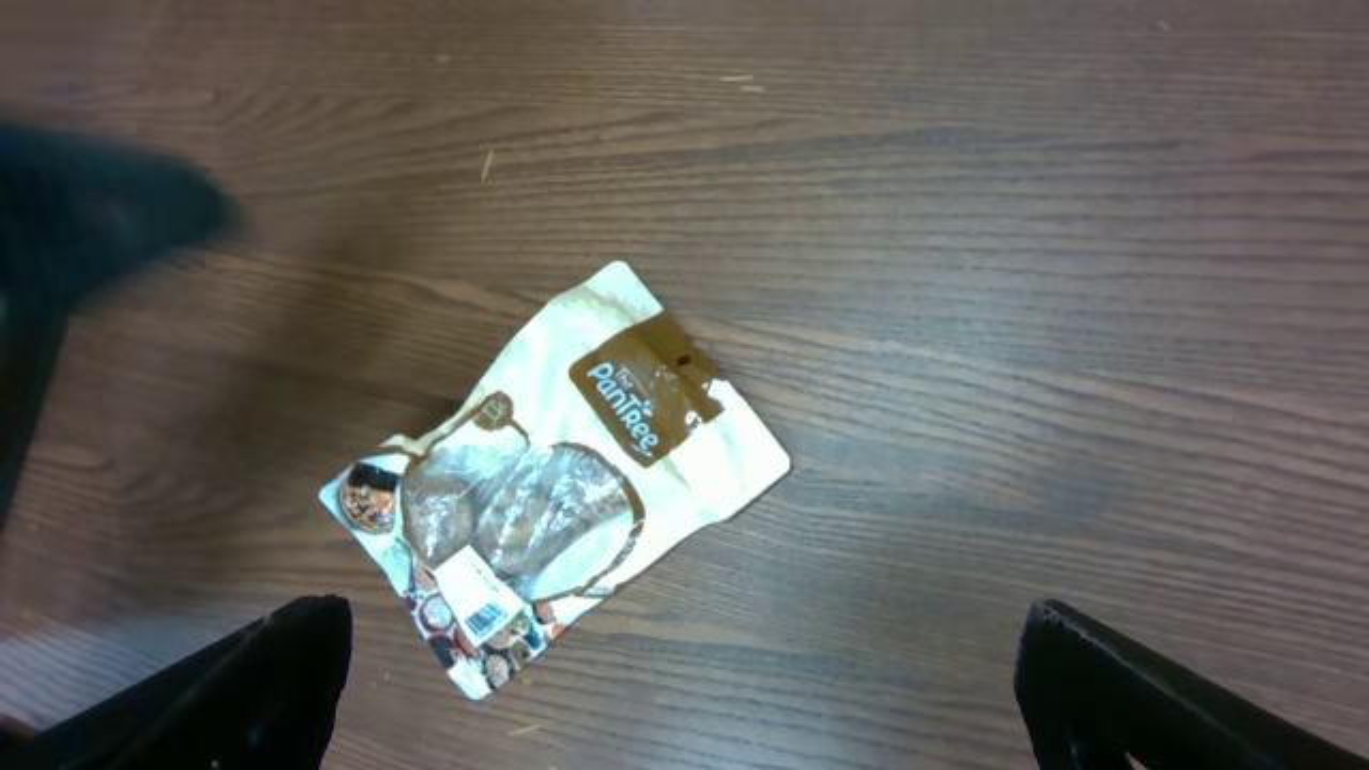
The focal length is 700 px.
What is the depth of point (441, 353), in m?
0.44
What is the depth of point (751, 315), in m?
0.39
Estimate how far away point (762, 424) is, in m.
0.37
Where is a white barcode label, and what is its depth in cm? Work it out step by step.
Pixel: (482, 599)
Opposite edges: (446, 561), (502, 628)
Size in pixels = √((502 − 446)² + (628 − 561)²) = 87 px
True size ≈ 4.9 cm
Depth = focal length × true size ÷ size in pixels = 700 × 4.9 ÷ 87 = 39.4 cm
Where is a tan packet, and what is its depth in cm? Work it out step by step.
Pixel: (606, 450)
Opposite edges: (396, 589), (707, 359)
Size in pixels = √((707 − 396)² + (589 − 359)²) = 387 px
True size ≈ 22.2 cm
Depth = focal length × true size ÷ size in pixels = 700 × 22.2 ÷ 387 = 40.2 cm
